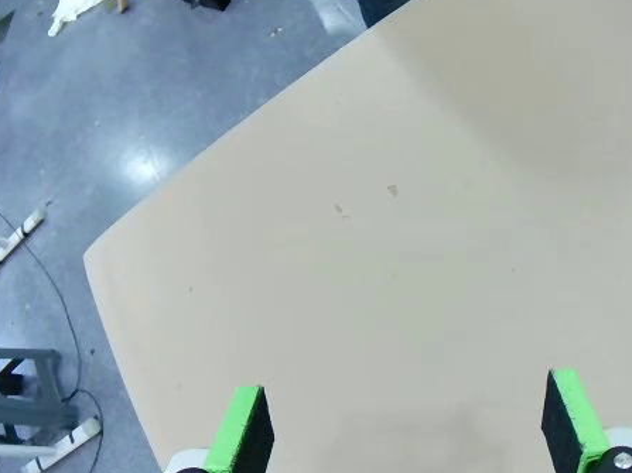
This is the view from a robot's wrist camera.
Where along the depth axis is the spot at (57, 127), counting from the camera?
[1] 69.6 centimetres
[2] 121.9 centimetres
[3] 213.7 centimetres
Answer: [3]
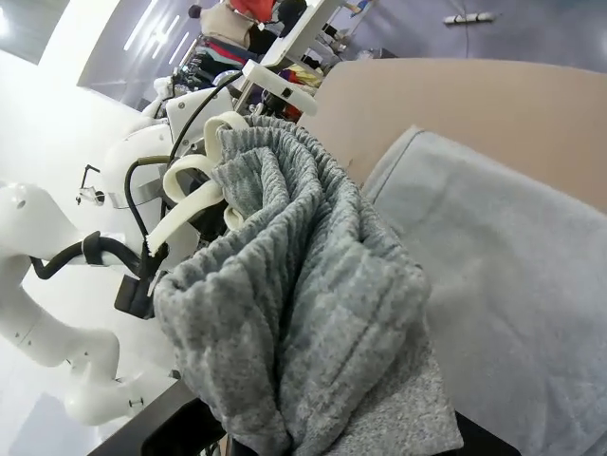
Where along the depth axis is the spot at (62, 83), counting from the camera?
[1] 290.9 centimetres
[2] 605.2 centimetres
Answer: [1]
